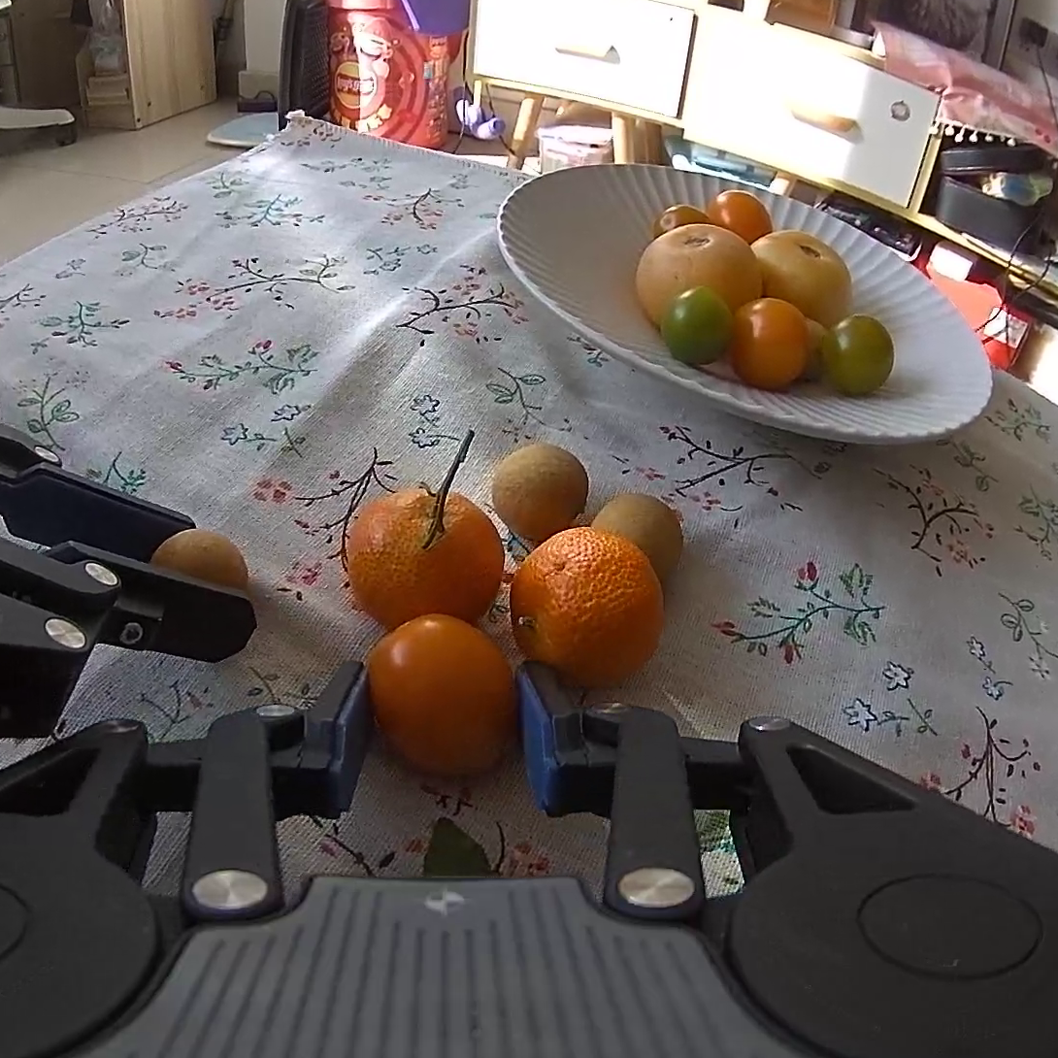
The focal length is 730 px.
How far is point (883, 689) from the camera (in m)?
0.16
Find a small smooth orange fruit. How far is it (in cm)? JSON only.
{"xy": [444, 691], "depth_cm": 13.9}
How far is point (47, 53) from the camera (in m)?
1.44
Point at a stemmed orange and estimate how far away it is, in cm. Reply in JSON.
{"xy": [426, 555], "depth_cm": 15.8}
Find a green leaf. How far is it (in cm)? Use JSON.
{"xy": [460, 846], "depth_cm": 13.9}
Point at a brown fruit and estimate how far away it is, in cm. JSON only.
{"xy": [206, 558], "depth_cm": 16.0}
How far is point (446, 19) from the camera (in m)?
1.09
